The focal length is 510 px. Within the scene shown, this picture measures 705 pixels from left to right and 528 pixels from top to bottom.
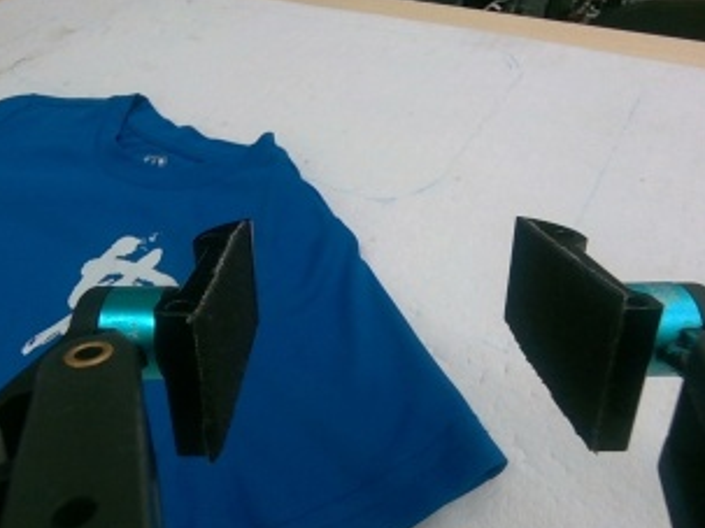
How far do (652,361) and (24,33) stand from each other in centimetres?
60.3

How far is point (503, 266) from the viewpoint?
0.227 metres

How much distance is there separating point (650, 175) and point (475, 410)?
0.160 metres

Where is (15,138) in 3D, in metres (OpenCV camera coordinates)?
(-0.233, -0.087, 0.337)

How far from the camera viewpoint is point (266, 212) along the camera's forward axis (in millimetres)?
254

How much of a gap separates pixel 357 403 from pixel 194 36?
1.245ft

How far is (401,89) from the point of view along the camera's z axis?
1.105ft

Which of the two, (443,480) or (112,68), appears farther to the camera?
(112,68)

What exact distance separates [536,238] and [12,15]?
647 mm

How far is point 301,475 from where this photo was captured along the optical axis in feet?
0.555

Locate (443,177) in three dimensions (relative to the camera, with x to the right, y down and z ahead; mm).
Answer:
(48, -46, 272)

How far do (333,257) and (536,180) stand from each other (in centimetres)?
11.5

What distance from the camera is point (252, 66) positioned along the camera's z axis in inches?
15.07

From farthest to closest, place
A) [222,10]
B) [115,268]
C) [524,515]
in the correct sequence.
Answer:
1. [222,10]
2. [115,268]
3. [524,515]

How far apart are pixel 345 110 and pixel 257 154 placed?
7.4cm

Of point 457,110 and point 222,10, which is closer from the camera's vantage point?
point 457,110

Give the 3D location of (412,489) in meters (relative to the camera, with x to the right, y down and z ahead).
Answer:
(0.019, 0.072, 0.162)

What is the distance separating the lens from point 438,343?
0.667 ft

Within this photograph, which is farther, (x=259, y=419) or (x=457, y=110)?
(x=457, y=110)

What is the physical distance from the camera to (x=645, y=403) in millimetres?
180

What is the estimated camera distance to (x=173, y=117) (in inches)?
13.51

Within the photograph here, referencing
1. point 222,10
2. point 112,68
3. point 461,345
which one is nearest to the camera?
point 461,345

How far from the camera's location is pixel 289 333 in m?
0.209
